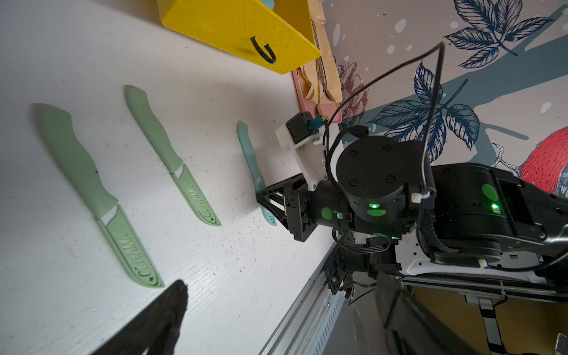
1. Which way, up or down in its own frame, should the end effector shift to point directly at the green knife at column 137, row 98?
up
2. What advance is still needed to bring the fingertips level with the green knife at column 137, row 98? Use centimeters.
approximately 15.7 cm
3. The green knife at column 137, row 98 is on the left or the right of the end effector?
left
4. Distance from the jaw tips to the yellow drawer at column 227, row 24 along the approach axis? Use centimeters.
approximately 15.8 cm
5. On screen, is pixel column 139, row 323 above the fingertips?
no
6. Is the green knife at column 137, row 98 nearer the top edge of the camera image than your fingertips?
yes
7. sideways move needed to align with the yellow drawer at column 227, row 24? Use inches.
left: 2.0 in
